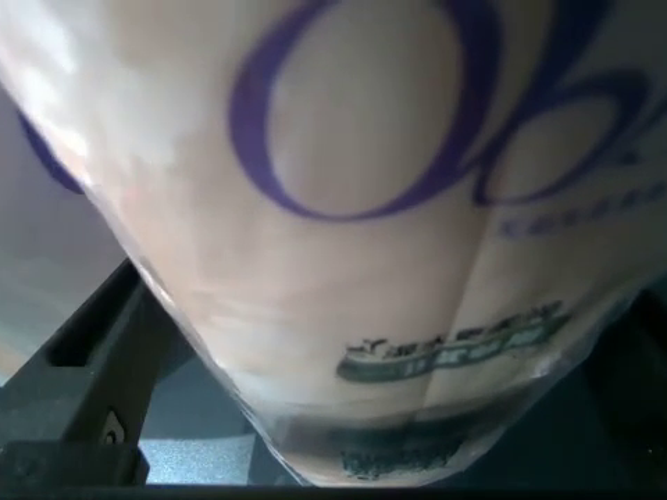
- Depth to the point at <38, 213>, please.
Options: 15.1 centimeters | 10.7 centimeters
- 10.7 centimeters
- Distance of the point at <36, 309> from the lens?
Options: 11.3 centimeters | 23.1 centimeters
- 11.3 centimeters
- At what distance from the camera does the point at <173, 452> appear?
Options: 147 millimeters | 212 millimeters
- 147 millimeters
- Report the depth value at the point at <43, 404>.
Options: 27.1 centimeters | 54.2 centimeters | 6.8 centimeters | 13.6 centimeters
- 6.8 centimeters
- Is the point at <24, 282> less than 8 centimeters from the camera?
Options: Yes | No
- No
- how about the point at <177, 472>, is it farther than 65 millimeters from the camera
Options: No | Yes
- Yes
